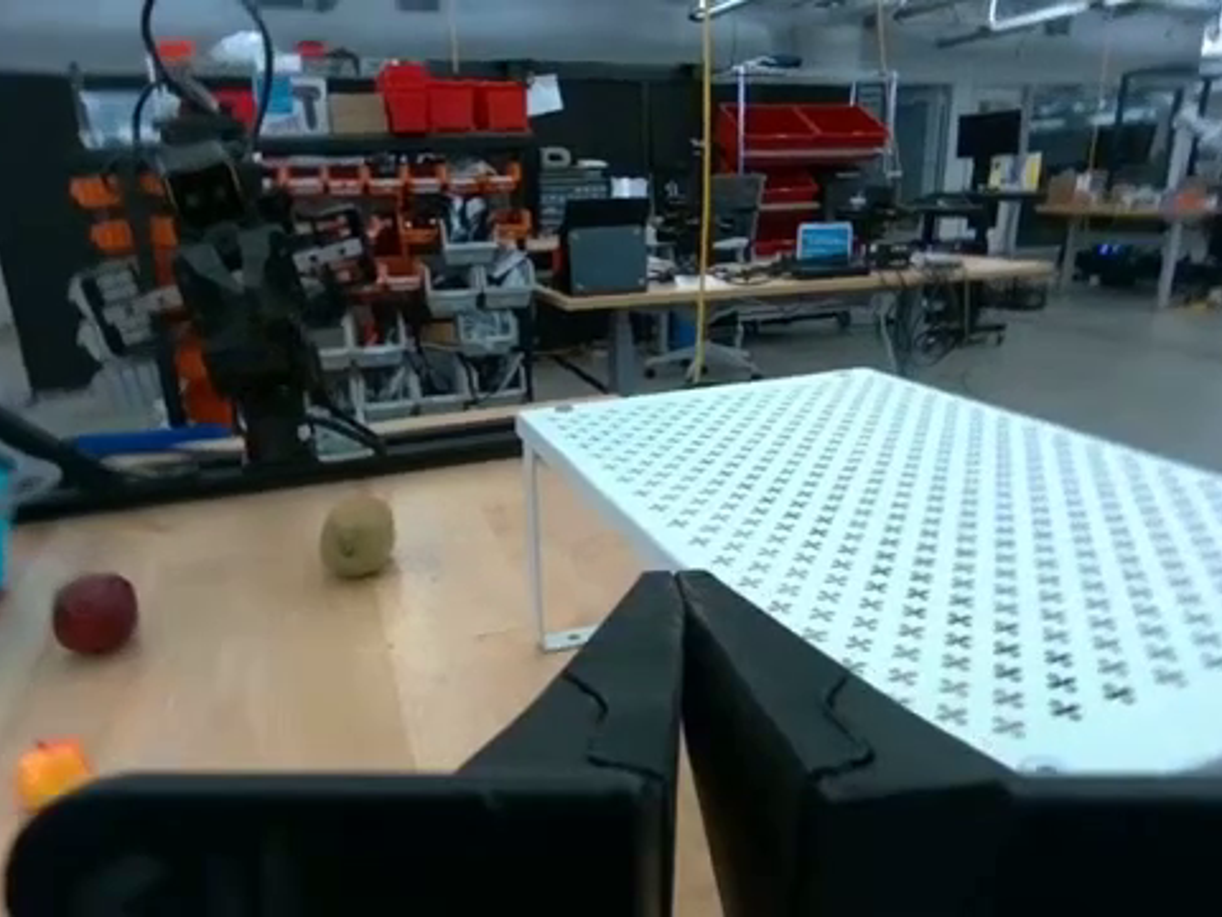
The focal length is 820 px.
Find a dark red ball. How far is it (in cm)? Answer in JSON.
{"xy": [92, 612], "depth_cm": 45.9}
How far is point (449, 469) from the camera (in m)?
0.769
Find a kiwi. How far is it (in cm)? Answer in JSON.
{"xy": [360, 526], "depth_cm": 54.6}
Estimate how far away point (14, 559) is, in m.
0.606
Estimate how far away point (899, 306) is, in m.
3.075
